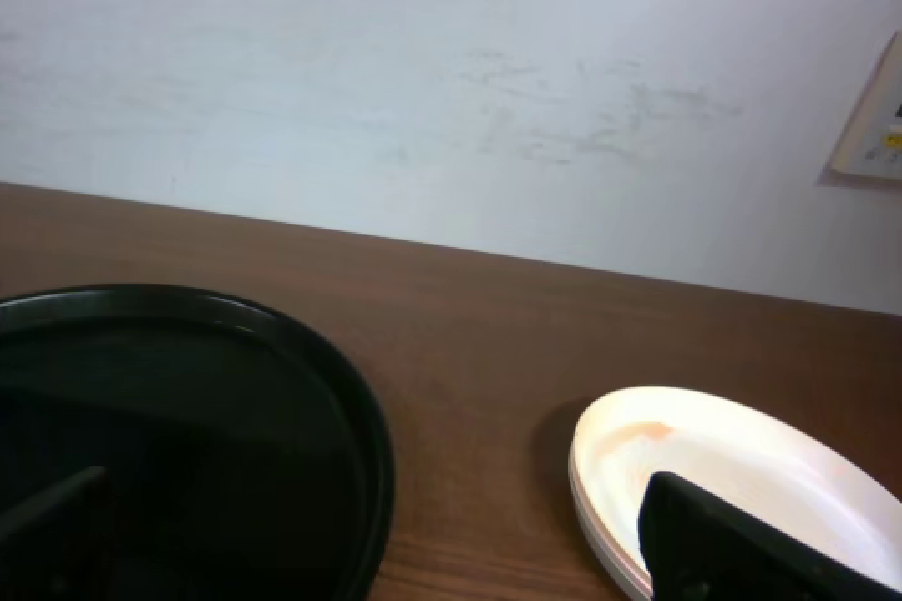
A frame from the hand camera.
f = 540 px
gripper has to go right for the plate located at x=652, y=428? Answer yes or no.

Yes.

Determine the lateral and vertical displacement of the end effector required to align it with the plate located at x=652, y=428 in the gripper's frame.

17.8 cm to the right and 15.2 cm down.

